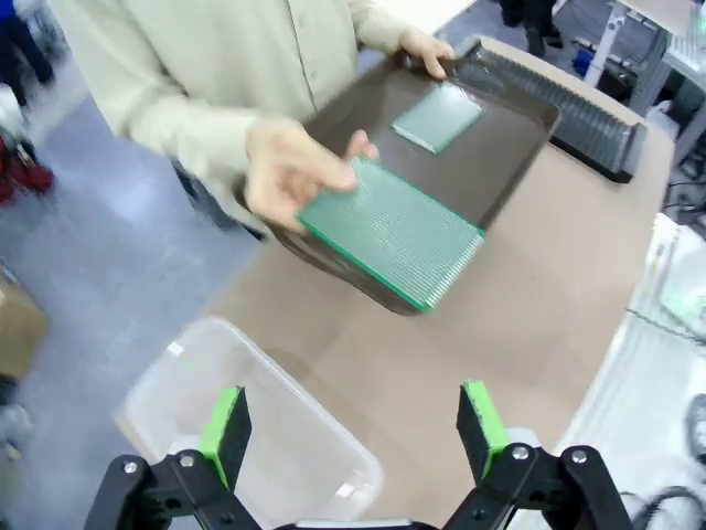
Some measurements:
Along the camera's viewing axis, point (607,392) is 657 mm out.
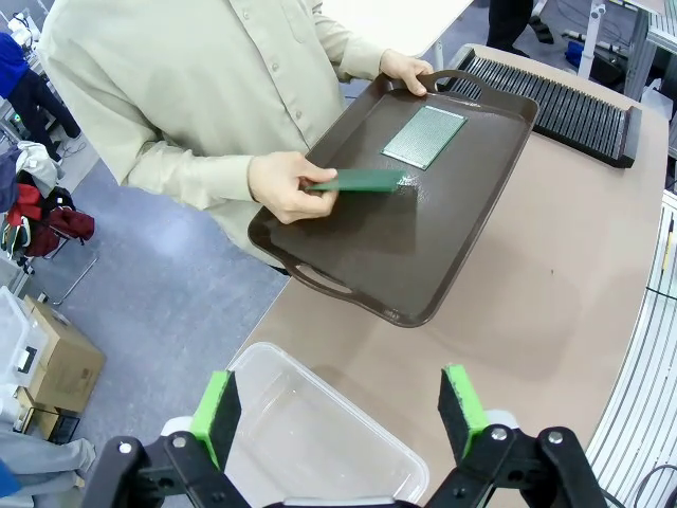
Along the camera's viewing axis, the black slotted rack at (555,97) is 725 mm out.
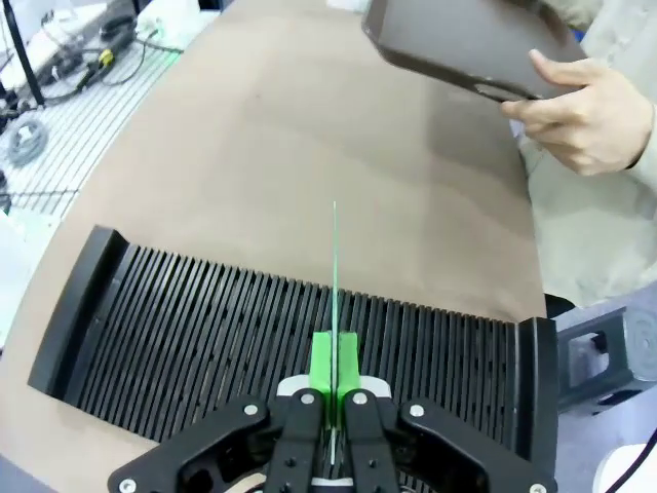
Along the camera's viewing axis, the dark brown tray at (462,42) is 348 mm out.
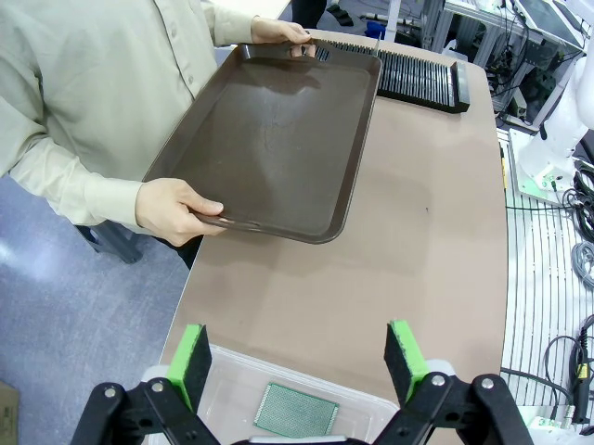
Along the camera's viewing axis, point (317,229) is 417 mm out.
